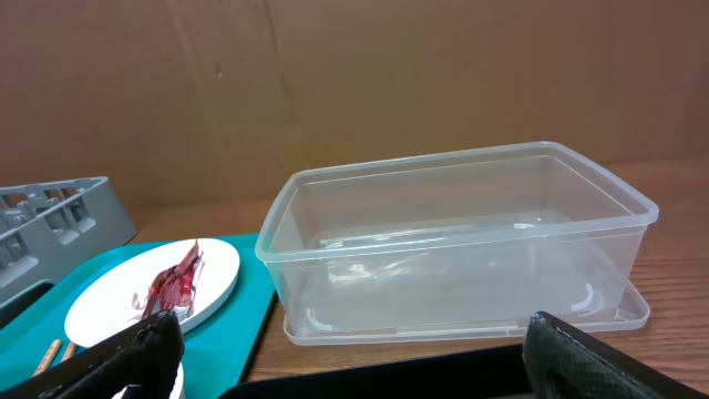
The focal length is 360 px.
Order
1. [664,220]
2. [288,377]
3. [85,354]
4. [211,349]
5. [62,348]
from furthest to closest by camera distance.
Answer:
1. [664,220]
2. [62,348]
3. [211,349]
4. [288,377]
5. [85,354]

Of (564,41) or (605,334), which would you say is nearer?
(605,334)

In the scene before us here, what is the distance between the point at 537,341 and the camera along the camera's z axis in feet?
0.29

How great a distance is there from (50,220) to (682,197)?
82.0cm

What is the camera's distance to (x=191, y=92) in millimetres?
585

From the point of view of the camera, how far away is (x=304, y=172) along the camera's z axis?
437 mm

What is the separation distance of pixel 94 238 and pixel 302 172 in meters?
0.34

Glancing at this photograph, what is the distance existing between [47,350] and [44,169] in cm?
46.0

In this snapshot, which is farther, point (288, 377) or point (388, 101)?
point (388, 101)

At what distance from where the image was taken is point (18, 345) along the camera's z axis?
387 mm

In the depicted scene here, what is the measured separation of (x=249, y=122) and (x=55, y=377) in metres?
0.57

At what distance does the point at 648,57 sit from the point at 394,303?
20.69 inches

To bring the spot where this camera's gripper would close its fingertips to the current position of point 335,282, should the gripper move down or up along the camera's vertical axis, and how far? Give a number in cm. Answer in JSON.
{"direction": "down", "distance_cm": 3.5}

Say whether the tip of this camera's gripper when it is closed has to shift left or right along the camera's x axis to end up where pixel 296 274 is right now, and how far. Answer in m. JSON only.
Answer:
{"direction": "left", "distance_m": 0.044}

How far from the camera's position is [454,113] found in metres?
0.57

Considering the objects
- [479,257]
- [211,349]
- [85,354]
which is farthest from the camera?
[211,349]

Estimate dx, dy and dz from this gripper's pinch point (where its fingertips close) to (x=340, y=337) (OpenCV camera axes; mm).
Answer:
(-10, 90, 227)

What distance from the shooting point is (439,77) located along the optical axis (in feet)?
1.78

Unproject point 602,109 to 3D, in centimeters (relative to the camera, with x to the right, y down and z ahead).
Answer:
(38.5, -13.6, 54.7)

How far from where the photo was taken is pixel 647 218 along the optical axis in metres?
0.25

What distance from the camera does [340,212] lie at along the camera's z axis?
1.507 ft

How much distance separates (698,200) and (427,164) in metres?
0.35

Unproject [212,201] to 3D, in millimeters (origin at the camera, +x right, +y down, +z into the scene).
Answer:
(-263, 6, 677)

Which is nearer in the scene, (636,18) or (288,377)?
(288,377)

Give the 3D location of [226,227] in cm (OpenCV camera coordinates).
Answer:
(-19.9, 4.8, 57.3)

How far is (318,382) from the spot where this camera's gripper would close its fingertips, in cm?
18.0

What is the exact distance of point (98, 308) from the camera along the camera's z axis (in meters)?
0.40
